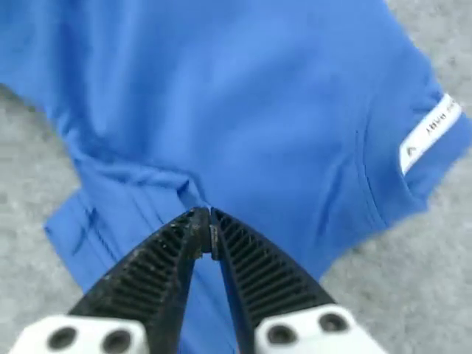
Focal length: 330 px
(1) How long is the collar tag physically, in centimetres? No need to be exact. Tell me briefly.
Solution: Estimated 5 centimetres.
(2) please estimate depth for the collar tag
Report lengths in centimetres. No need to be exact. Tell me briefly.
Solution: Close to 18 centimetres.
